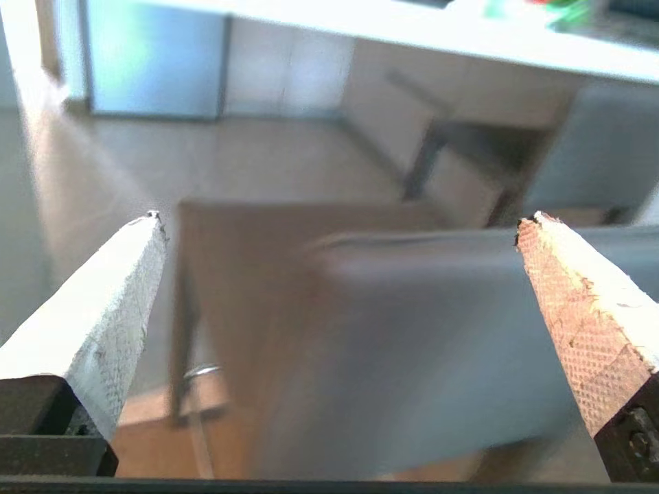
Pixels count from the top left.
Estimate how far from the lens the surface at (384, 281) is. 210 millimeters.
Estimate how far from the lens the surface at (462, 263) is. 226 millimeters.
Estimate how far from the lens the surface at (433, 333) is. 244 millimeters.
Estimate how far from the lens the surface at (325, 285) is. 208 millimeters.
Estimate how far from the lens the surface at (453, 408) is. 316 millimeters.
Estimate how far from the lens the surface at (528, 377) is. 324 millimeters.
